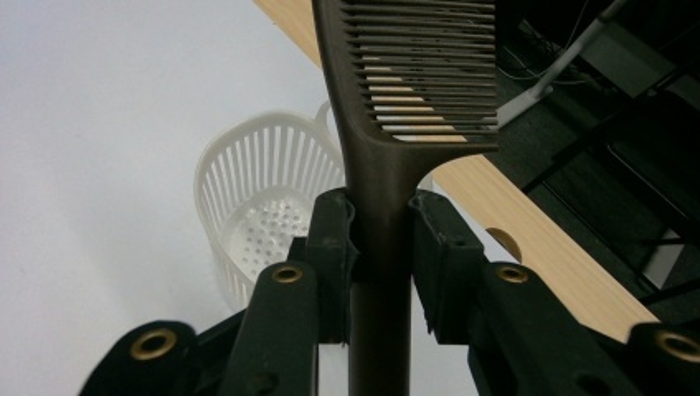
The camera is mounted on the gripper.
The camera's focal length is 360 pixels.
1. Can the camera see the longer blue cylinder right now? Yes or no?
No
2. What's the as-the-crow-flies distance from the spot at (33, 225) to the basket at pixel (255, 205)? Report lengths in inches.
Measured point to point, the spot at (33, 225) and the basket at pixel (255, 205) are 5.8 inches apart.
